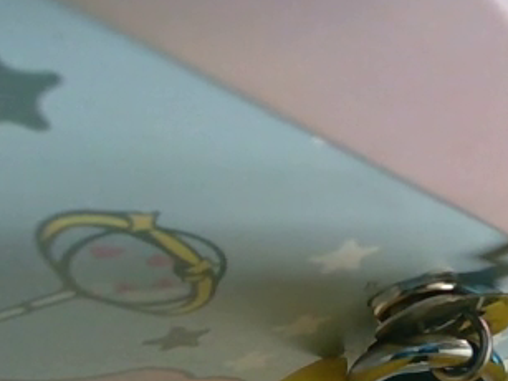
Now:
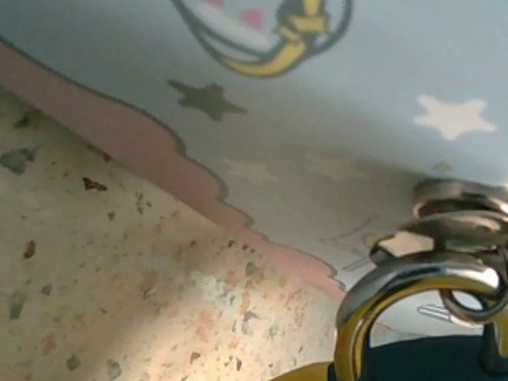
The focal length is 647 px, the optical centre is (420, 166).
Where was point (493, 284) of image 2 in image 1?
moved
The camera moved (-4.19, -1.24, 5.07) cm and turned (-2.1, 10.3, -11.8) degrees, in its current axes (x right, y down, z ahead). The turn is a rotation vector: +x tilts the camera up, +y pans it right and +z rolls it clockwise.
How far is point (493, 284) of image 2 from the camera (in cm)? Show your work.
Same point in image 1: it moved, so can't triangulate
Depth ≈ 7.0 cm
